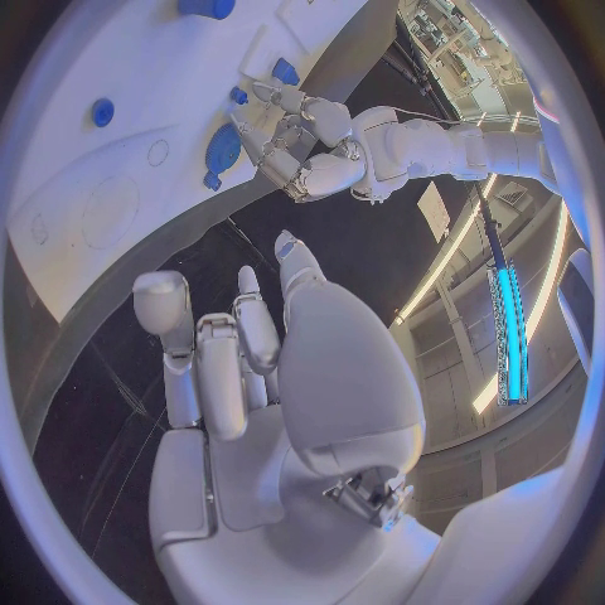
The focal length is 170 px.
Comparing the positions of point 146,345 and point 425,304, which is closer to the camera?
point 146,345

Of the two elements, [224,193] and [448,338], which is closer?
[224,193]

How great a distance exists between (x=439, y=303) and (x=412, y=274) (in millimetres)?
1745

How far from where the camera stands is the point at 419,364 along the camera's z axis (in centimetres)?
224.2

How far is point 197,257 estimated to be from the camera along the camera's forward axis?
2.401 ft

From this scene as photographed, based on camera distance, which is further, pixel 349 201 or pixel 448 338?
pixel 448 338

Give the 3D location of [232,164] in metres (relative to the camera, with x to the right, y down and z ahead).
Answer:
(-0.090, -0.156, 0.201)

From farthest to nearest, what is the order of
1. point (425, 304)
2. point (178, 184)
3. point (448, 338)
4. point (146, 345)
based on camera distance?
point (425, 304)
point (448, 338)
point (146, 345)
point (178, 184)

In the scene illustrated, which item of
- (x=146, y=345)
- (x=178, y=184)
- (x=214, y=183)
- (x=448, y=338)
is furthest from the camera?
(x=448, y=338)

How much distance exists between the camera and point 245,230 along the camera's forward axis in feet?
3.285

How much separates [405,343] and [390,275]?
1808 mm

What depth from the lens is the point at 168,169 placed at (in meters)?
0.129

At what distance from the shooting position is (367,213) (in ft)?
2.888

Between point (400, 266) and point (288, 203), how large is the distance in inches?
29.80

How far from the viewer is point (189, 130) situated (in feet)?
0.390

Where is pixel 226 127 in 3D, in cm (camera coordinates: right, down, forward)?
(-8.5, -17.1, 15.6)

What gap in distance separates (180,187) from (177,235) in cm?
7.7

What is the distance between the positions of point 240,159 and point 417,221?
3.490 feet

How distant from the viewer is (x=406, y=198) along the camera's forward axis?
2.674ft

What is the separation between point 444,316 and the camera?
1906mm

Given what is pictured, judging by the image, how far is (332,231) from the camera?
0.945 meters

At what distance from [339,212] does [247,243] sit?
0.573m

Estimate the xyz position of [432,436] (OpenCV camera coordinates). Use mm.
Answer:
(1870, 1473, 1599)
